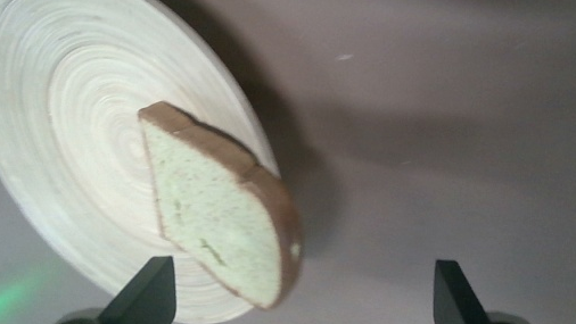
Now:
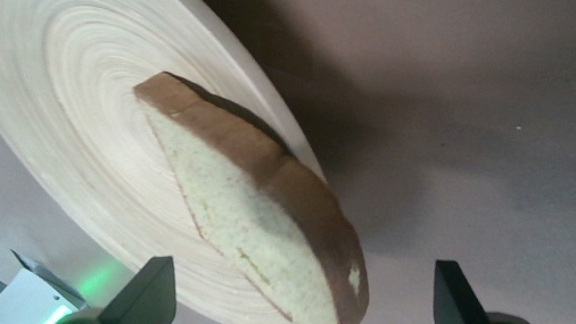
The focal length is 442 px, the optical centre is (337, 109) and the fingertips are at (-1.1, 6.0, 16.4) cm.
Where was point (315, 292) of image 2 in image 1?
[267, 261]
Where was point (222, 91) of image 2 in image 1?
[211, 119]
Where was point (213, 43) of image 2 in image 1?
[218, 82]
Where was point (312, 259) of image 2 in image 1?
[271, 233]
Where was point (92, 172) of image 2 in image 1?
[62, 179]
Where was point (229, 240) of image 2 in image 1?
[195, 233]
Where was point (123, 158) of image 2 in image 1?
[97, 169]
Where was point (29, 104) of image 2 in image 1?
[19, 114]
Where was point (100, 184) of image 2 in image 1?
[67, 191]
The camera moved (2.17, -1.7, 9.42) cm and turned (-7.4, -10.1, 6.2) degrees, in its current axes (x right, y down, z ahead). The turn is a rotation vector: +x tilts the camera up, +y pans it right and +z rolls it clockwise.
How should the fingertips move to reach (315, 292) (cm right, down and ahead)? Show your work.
Match in image 1: (267, 261)
Lens distortion: small
Without the rotation = (267, 261) rotated by (7.4, 10.1, -6.2) degrees = (360, 201)
Disparity in y = 201 - 292 = -91 px
Pixels from centre = 201 - 109 = 92 px
Depth = (focal length * move down - pixels from centre * move ahead) / disparity = (442 * (-1.7) - 92 * 9.42) / (-91) = (-751.4 - 866.64) / (-91) = -1618.04 / (-91) = 17.8 cm
Right of the camera = (x - centre x) * depth / focal length = (315 - 337) * 17.8 / 442 = -0.9 cm
Down from the camera = (y - centre y) * depth / focal length = (292 - 109) * 17.8 / 442 = 7.4 cm
From the fingertips = (right, down, depth) - fingertips = (-0.9, 7.4, 17.8) - (-1.1, 6.0, 16.4) = (0.2, 1.4, 1.4) cm
Would the fingertips close on that exact spot? maybe
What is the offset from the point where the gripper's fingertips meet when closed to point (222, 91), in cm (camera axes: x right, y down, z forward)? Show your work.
Match in image 1: (211, 119)
Lens distortion: small
Without the rotation = (211, 119) rotated by (7.4, 10.1, -6.2) degrees = (290, 71)
Disparity in x = 290 - 222 = 68 px
Pixels from centre = 290 - 337 = -47 px
Depth = (focal length * move right - pixels from centre * move ahead) / disparity = (442 * 2.17 - (-47) * 9.42) / 68 = (959.14 - (-442.74)) / 68 = 1401.88 / 68 = 20.6 cm
Right of the camera = (x - centre x) * depth / focal length = (222 - 337) * 20.6 / 442 = -5.4 cm
Down from the camera = (y - centre y) * depth / focal length = (91 - 109) * 20.6 / 442 = -0.8 cm
From the fingertips = (right, down, depth) - fingertips = (-5.4, -0.8, 20.6) - (-1.1, 6.0, 16.4) = (-4.3, -6.8, 4.2) cm
Would the fingertips close on that exact spot? no
